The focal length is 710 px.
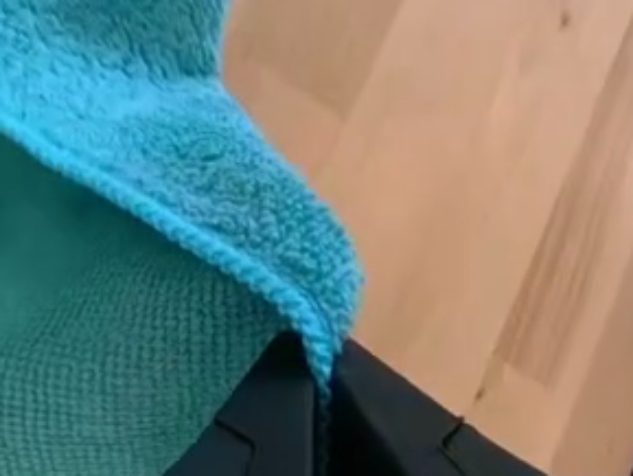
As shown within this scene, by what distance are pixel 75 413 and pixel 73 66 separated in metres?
0.078

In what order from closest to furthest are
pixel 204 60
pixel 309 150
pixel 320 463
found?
1. pixel 320 463
2. pixel 204 60
3. pixel 309 150

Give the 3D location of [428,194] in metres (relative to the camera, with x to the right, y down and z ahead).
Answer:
(0.038, -0.015, 0.256)

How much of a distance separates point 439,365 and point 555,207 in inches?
3.11

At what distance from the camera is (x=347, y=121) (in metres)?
0.239

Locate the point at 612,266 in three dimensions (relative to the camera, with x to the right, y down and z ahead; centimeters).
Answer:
(11.8, 1.2, 30.1)

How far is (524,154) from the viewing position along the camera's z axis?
27.7cm

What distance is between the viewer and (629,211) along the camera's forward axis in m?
0.305

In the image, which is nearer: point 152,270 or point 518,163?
point 152,270

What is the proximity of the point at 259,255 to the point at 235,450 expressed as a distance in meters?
0.050

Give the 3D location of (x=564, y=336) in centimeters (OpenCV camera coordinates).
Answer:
(9.6, 3.9, 28.9)

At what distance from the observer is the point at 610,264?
0.986ft

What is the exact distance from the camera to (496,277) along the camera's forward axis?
0.271 m

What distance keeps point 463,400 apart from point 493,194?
3.01 inches

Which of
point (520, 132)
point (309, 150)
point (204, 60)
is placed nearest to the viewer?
point (204, 60)

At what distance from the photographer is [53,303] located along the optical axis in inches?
6.06

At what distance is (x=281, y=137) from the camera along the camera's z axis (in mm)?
227

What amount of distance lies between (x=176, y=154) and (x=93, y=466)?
0.223 ft

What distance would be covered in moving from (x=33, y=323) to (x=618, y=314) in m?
0.239

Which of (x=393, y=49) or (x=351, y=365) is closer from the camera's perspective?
(x=351, y=365)

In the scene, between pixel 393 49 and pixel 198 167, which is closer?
pixel 198 167

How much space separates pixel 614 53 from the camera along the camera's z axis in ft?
0.982

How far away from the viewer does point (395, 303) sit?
25.0 centimetres
